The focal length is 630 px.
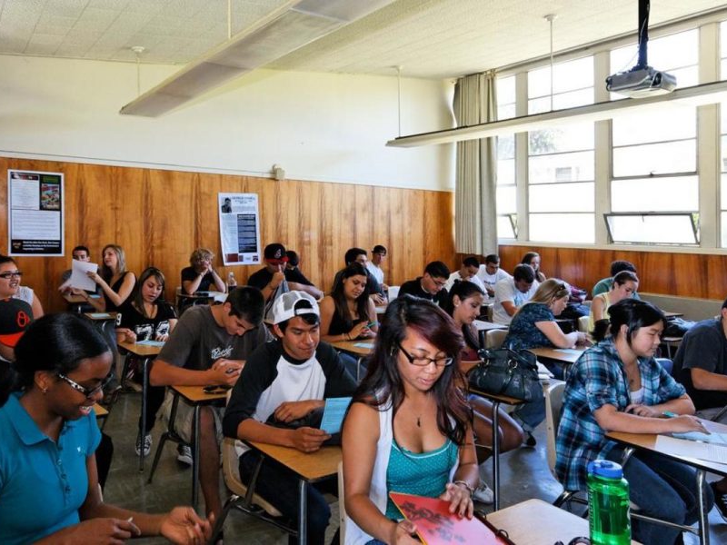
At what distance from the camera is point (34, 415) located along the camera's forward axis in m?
1.63

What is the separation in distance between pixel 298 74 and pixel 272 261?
380 cm

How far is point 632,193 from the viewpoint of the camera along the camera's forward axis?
9.21 metres

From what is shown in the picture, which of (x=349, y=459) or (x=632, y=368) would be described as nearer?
(x=349, y=459)

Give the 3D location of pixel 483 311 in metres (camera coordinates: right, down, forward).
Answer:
(1.53, 0.49, 8.06)

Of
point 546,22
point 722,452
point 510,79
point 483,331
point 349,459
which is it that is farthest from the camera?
point 510,79

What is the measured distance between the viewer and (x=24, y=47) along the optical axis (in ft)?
21.4

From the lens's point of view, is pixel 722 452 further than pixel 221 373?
No

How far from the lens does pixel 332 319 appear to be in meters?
5.00

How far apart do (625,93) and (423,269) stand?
6205mm

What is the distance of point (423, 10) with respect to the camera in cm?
675

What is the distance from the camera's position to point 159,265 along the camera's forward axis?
26.6 ft

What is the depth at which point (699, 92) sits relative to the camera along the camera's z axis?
5.72 meters

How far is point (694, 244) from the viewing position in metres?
8.48

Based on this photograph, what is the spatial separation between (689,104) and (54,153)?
6.81m

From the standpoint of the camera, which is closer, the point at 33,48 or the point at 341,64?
the point at 33,48

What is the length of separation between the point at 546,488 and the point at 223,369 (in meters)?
2.10

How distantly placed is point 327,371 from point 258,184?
6.43 metres

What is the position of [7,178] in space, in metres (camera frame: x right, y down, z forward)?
(-3.91, -1.03, 7.02)

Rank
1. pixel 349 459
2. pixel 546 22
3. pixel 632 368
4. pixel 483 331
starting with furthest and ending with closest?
pixel 546 22
pixel 483 331
pixel 632 368
pixel 349 459

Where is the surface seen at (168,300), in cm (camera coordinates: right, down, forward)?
(-253, 36, 827)

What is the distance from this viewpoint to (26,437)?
5.17 feet

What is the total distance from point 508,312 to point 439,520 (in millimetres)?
5471
